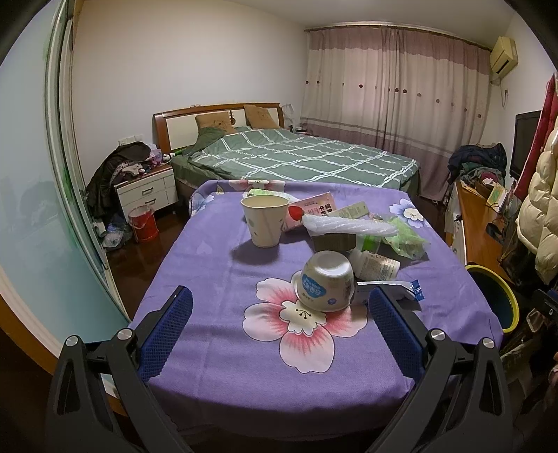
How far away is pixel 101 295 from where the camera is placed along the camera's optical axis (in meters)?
0.659

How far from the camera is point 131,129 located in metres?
1.640

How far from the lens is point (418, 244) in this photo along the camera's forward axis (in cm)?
37.1

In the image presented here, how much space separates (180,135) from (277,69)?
185.6 cm

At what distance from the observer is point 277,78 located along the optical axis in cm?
271.6

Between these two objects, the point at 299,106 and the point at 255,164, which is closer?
the point at 255,164

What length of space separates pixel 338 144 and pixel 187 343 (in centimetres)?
255.1

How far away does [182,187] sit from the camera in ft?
6.031

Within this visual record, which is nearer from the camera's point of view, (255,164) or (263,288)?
(263,288)

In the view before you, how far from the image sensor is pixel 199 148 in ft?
5.976

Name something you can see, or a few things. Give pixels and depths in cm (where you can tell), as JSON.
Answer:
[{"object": "purple flowered cloth", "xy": [216, 279], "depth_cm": 32.7}, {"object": "foam roll", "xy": [350, 227], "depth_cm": 29.8}, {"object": "green plastic bag", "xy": [406, 235], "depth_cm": 37.6}, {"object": "pink carton", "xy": [311, 209]}, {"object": "green bed", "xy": [300, 156], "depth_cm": 174.6}, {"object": "white-and-blue wrapper", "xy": [395, 290]}]

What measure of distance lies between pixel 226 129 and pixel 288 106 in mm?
1292

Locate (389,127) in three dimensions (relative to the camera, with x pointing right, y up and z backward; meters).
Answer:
(1.597, 1.442, -2.589)

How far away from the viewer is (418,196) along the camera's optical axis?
255.3 centimetres

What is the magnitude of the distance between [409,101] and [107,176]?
3.620 metres

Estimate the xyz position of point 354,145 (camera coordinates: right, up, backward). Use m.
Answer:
(0.896, 0.956, -2.311)

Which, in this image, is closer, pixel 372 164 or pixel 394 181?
pixel 394 181

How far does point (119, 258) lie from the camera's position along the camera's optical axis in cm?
140.1
